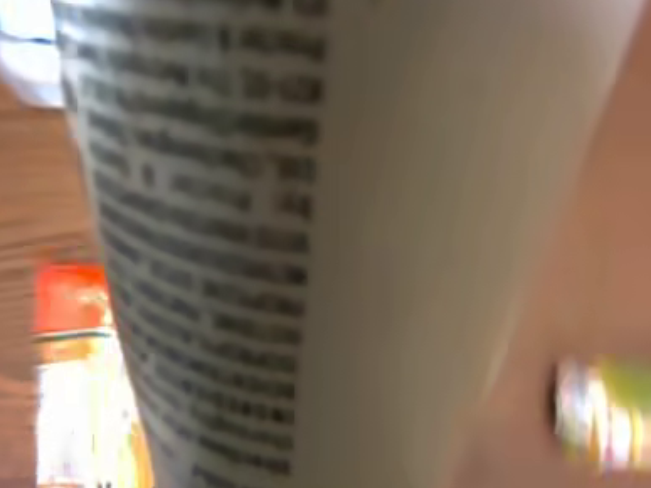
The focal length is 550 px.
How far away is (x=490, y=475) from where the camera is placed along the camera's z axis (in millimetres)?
403

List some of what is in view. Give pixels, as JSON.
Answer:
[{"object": "white printed tube", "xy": [310, 175]}]

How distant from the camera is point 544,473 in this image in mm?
405

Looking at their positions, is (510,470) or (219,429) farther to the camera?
(510,470)

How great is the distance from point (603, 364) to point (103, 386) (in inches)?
14.13

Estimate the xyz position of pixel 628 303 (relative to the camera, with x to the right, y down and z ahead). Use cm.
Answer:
(22.7, 4.4, 42.8)

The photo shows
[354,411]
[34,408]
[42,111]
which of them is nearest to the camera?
[354,411]

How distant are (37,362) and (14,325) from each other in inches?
1.36

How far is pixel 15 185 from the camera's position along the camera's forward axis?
16.57 inches

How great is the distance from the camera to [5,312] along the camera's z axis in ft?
1.328

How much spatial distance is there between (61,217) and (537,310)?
14.76 inches

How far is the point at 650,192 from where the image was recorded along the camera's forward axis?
44.3 centimetres

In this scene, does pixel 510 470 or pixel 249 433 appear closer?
pixel 249 433

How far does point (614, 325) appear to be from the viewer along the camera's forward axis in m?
0.425

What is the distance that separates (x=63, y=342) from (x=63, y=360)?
0.012 m

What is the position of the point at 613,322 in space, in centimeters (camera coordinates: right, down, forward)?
(21.4, 5.8, 42.5)

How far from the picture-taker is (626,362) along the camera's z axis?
42.0 centimetres

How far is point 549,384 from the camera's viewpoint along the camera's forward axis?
1.364ft
